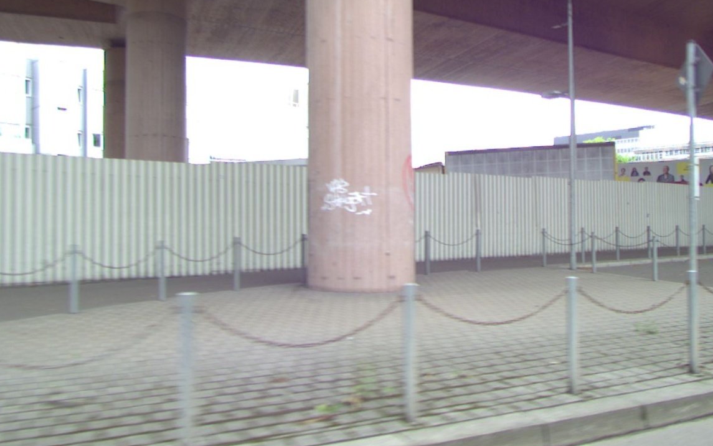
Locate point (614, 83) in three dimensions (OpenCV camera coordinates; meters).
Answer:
(15.80, -8.21, 37.31)

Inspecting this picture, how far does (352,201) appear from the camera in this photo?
1058 centimetres

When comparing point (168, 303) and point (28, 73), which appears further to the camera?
point (28, 73)

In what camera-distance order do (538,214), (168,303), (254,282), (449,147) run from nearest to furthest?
(168,303)
(254,282)
(538,214)
(449,147)

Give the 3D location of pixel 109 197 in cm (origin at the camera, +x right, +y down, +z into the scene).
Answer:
(-527, -53, 1337)

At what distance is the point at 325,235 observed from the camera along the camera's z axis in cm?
1080

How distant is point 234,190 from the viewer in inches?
584

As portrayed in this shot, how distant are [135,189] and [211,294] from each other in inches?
188

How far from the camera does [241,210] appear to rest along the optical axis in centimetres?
1493

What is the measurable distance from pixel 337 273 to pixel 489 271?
168 inches

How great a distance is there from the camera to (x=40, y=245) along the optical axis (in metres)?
12.7

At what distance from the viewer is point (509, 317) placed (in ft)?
26.4

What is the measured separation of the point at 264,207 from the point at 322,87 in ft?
16.5

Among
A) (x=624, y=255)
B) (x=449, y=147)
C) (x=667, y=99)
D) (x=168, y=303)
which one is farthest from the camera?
(x=667, y=99)

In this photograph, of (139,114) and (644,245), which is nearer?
(139,114)

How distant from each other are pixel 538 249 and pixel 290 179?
911 cm

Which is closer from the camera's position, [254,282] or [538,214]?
[254,282]

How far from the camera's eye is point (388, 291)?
10446mm

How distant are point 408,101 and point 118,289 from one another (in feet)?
20.3

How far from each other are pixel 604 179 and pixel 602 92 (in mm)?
18614

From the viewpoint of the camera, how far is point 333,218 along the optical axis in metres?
10.7

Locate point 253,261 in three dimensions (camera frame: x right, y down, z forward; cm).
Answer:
(-248, 91, 1502)

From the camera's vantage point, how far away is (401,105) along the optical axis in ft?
35.8
